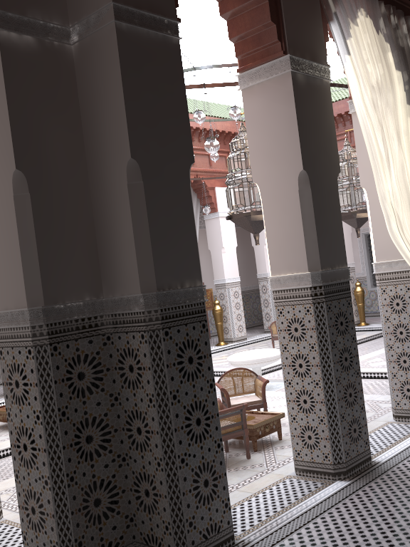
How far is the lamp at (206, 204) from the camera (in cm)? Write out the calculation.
Edges: (204, 181), (204, 215)
Physical span ≈ 33.3 cm
Apparent span = 215 - 181 = 34 px
Focal length ≈ 630 px
Distance = focal length · physical span / apparent span = 630 · 33.3 / 34 = 617.0 cm
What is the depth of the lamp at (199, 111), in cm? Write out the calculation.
Edges: (198, 84), (200, 126)
Physical span ≈ 27.4 cm
Apparent span = √((200 - 198)² + (126 - 84)²) = 42 px
Distance = focal length · physical span / apparent span = 630 · 27.4 / 42 = 411.0 cm
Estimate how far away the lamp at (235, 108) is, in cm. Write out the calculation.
Edges: (232, 82), (237, 122)
Physical span ≈ 25.8 cm
Apparent span = √((237 - 232)² + (122 - 82)²) = 40 px
Distance = focal length · physical span / apparent span = 630 · 25.8 / 40 = 406.4 cm
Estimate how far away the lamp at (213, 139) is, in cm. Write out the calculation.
Edges: (210, 122), (214, 162)
Physical span ≈ 34.8 cm
Apparent span = √((214 - 210)² + (162 - 122)²) = 40 px
Distance = focal length · physical span / apparent span = 630 · 34.8 / 40 = 548.1 cm
